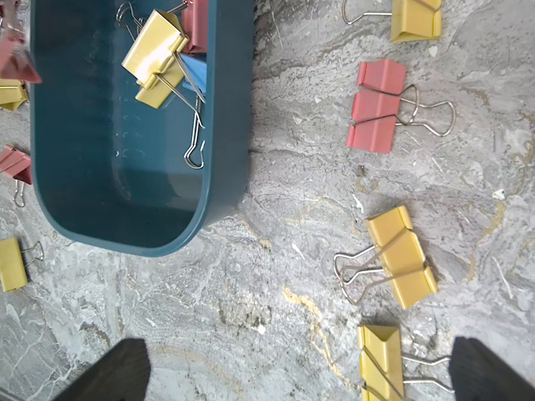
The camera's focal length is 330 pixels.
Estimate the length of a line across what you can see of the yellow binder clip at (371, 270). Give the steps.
Actual size ≈ 6.0 cm
Edge pixels: (340, 283), (422, 249)
Size in the image = √((422 - 340)² + (283 - 249)²) = 89 px
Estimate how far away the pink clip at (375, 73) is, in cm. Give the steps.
Actual size ≈ 2.9 cm
Edge pixels: (359, 69), (404, 80)
Size in the image = √((404 - 359)² + (80 - 69)²) = 46 px
Distance from the camera = focal length · actual size / size in the image = 330 · 2.9 / 46 = 20.8 cm
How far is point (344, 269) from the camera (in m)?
0.225
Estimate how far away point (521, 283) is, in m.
0.186
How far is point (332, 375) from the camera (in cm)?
23.1
